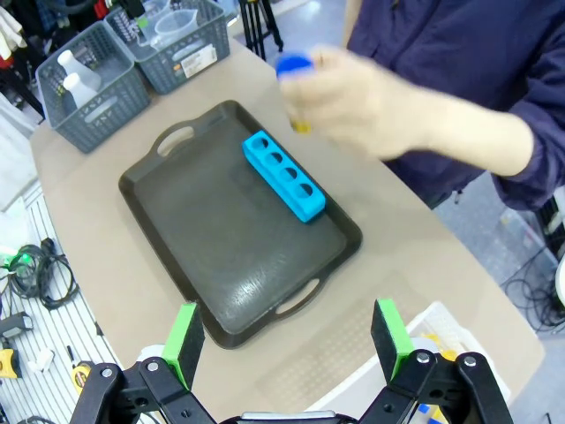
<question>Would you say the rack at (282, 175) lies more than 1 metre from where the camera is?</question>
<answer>No.</answer>
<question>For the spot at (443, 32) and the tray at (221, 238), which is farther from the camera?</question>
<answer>The tray at (221, 238).</answer>
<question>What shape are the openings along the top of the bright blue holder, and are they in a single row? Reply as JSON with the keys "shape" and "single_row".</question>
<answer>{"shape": "round", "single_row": true}</answer>
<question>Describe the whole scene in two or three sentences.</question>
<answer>A person in dark clothing reaches over a beige table, their moving hand blurred as it holds a small object with a blue top. A dark tray with a blue holder on it sits on the table, and grey baskets containing bottles and other containers stand at the far end. Gripper fingers with green pads show at the bottom of the view, and cables and other items lie off to the left.</answer>
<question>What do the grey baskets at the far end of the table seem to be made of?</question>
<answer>They seem to be made of plastic.</answer>
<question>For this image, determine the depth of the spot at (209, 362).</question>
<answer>~0.472 metres.</answer>
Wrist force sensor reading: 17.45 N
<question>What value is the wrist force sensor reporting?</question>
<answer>The wrist force sensor is reporting 17.45 N.</answer>
